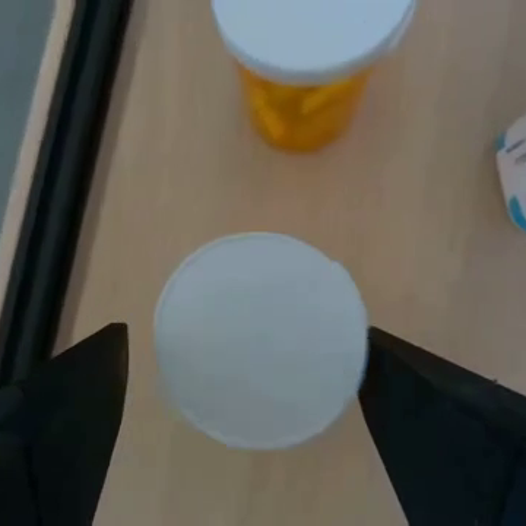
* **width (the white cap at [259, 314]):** 4.1 centimetres
